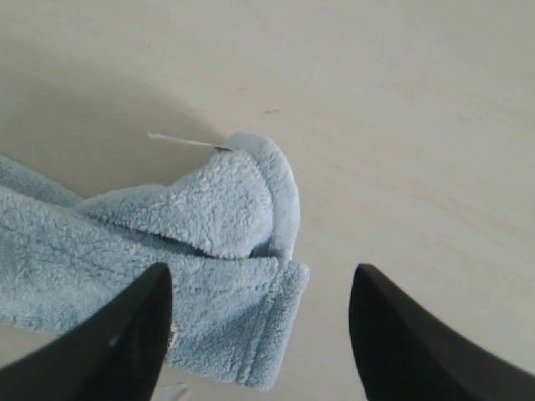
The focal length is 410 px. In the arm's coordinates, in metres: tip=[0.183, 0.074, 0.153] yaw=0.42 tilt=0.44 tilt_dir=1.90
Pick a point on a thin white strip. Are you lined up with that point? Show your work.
Thin white strip: at (180, 140)
Going straight down, the gripper lands at: (251, 254)
Error right in the image ≈ -0.048 m
Error up in the image ≈ 0.071 m
Image right, in the arm's axes = (cos(yaw), sin(yaw)) = (cos(0.42), sin(0.42)) = (0.913, 0.408)
Image up, in the arm's axes = (-sin(yaw), cos(yaw)) = (-0.408, 0.913)
Move = error right × image right + error up × image up = -0.048 × (0.913, 0.408) + 0.071 × (-0.408, 0.913) = (-0.073, 0.045) m
Goal = tip + move = (0.183, 0.074) + (-0.073, 0.045) = (0.110, 0.119) m
Length of the move = √((-0.073)² + 0.045²) = 0.086 m
Lined up (within 0.02 m)? 0.086 ≥ 0.02, so no
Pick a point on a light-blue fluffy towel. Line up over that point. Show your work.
Light-blue fluffy towel: at (201, 251)
Going straight down, the gripper lands at: (251, 254)
Error right in the image ≈ -0.029 m
Error up in the image ≈ 0.002 m
Image right, in the arm's axes = (cos(yaw), sin(yaw)) = (cos(0.42), sin(0.42)) = (0.913, 0.408)
Image up, in the arm's axes = (-sin(yaw), cos(yaw)) = (-0.408, 0.913)
Move = error right × image right + error up × image up = -0.029 × (0.913, 0.408) + 0.002 × (-0.408, 0.913) = (-0.027, -0.010) m
Goal = tip + move = (0.183, 0.074) + (-0.027, -0.010) = (0.156, 0.064) m
Length of the move = √((-0.027)² + (-0.010)²) = 0.029 m
Already lined up (within 0.02 m)? 0.029 ≥ 0.02, so no
